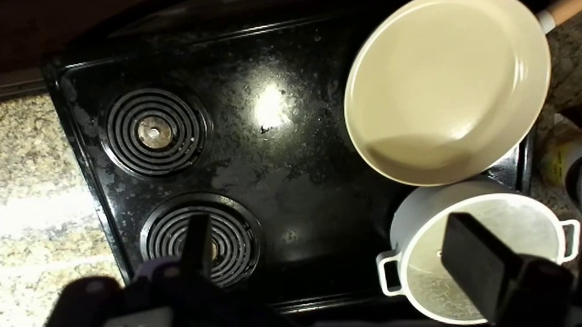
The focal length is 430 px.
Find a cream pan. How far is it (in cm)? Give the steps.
Location: (447, 88)
Opposite edges: (398, 10), (544, 102)
Size in pixels = sqrt((544 - 398)^2 + (102 - 10)^2) = 173 px
True size ≈ 25.1 cm
Distance from the camera = focal length * true size / size in pixels = 430 * 25.1 / 173 = 62.4 cm
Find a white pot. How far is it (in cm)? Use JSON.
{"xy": [406, 223], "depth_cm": 70.2}
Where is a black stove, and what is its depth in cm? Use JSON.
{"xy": [306, 183], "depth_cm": 74.2}
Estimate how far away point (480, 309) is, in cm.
13.7
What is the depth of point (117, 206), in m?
0.757
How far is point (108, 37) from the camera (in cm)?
65.8
